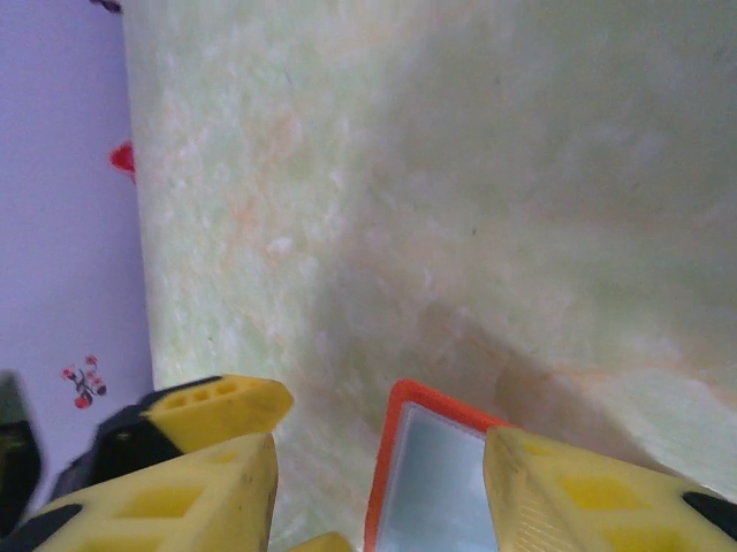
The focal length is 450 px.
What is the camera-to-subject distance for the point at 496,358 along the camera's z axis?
152 mm

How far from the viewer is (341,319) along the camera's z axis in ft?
0.713

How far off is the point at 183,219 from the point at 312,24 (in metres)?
0.219

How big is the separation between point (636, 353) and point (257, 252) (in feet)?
0.704

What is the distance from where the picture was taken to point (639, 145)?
111 mm

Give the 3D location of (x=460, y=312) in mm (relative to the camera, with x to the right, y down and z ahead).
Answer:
(32, 13, 162)

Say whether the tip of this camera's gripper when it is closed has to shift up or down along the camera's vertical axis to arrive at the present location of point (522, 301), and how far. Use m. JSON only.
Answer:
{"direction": "up", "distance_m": 0.029}

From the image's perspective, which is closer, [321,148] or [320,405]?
[321,148]

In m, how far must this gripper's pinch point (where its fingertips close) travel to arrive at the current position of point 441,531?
0.072

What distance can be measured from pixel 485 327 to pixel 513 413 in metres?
0.030

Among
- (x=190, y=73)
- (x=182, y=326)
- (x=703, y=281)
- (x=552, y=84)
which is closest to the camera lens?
(x=703, y=281)

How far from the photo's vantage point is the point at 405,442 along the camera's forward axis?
0.473ft

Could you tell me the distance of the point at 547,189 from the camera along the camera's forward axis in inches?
5.15

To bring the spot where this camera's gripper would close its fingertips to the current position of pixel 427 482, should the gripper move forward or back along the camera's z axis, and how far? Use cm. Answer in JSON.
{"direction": "forward", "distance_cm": 5.0}

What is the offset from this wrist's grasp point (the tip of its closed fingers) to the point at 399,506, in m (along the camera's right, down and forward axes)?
(0.008, 0.042, 0.058)

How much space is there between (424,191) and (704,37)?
0.090 metres

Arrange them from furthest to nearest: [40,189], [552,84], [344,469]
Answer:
[40,189]
[344,469]
[552,84]

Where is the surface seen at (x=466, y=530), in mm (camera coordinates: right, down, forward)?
(30, 79, 138)

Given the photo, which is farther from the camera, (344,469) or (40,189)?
(40,189)

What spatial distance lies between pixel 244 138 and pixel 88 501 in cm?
23.8

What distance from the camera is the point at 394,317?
0.619 feet

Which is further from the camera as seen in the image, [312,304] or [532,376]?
[312,304]

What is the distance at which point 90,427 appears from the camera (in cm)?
57.7

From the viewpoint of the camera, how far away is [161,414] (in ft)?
0.665

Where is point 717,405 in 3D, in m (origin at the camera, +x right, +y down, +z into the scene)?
(0.082, 0.031, 0.105)

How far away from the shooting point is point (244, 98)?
0.264 meters

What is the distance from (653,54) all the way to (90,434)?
0.692 meters
